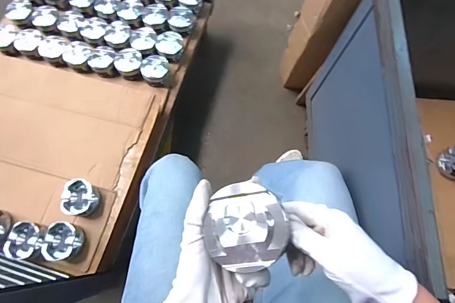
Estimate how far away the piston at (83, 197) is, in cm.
77.1
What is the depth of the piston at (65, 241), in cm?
74.1
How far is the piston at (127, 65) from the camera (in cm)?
98.1
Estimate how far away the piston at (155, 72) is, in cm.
96.1
